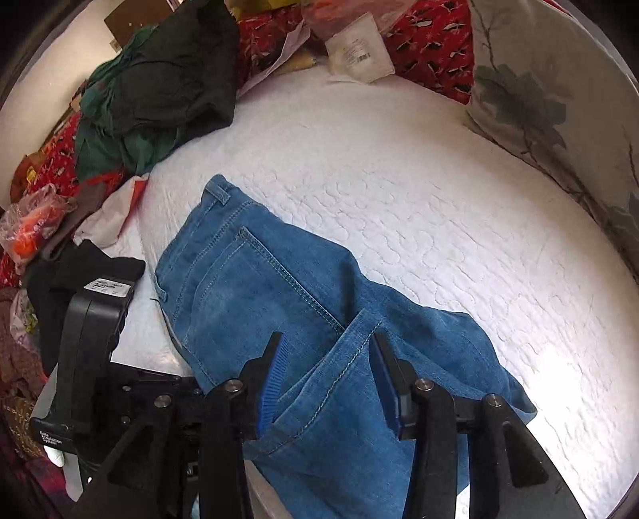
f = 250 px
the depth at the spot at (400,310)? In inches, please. about 6.6 in
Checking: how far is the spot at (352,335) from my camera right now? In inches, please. about 6.1 in
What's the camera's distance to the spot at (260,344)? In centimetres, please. about 19.3 cm
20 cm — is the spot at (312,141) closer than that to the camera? no
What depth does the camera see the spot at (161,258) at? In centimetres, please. about 27.2 cm
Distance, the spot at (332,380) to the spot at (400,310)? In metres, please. about 0.068 m
